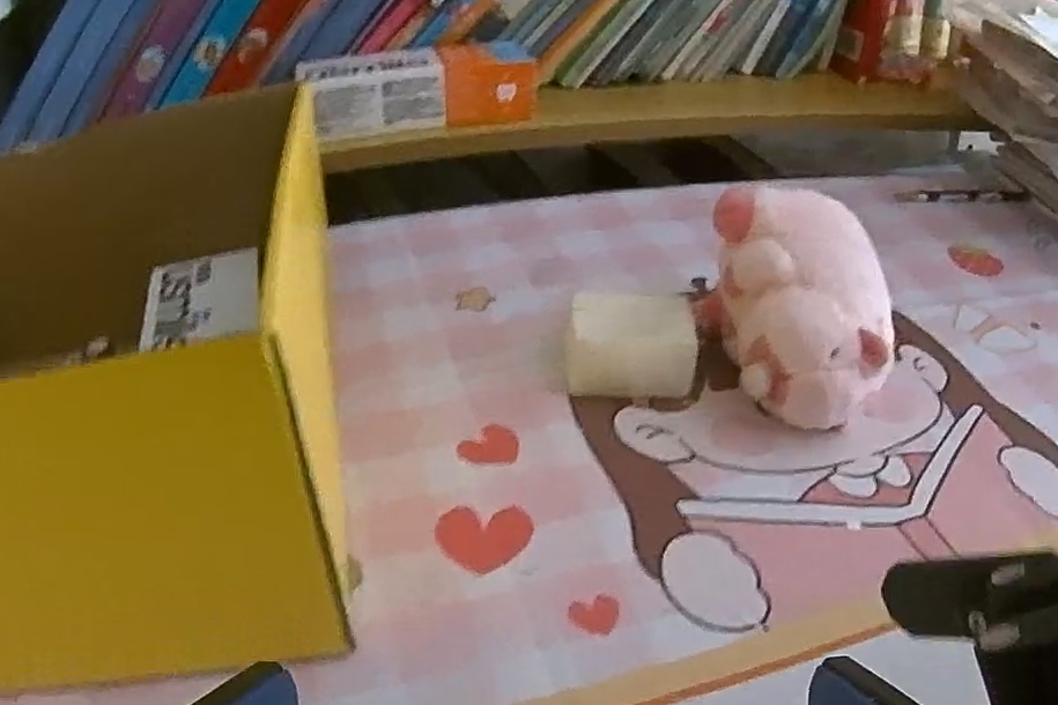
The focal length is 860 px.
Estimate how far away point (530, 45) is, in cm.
54.1
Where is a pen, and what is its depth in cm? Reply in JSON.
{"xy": [957, 197], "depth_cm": 54.5}
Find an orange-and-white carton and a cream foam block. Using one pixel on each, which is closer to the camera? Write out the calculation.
Orange-and-white carton: at (415, 84), depth ≈ 47.5 cm
Cream foam block: at (628, 347), depth ≈ 35.2 cm
Compare the depths: 35.2 < 47.5
Closer to the camera: cream foam block
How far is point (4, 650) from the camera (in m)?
0.224
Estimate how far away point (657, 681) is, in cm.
25.9
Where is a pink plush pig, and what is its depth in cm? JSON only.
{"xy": [804, 306], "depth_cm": 32.1}
